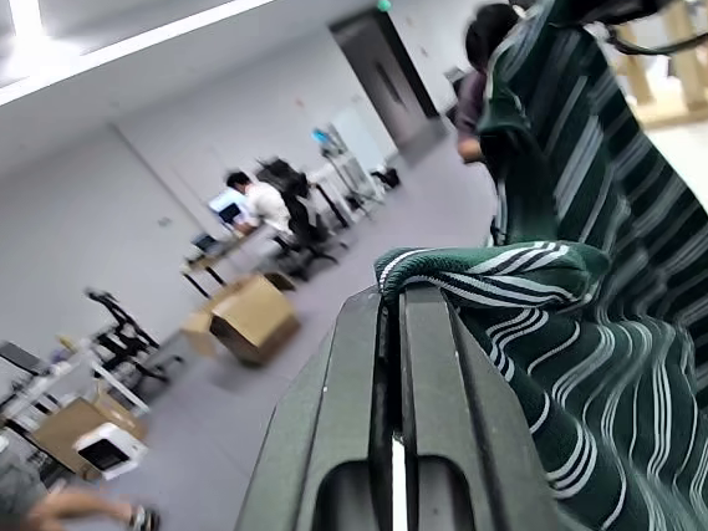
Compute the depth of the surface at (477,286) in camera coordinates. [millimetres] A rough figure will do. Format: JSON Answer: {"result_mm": 96}
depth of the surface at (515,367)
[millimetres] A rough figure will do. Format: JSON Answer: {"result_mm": 113}
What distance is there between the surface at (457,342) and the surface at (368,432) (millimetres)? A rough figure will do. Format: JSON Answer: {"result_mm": 25}
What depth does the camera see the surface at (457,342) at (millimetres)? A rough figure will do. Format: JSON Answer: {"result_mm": 70}
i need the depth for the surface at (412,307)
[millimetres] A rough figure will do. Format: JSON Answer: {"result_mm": 76}
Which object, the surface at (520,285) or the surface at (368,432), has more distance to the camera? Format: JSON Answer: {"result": "surface at (520,285)"}
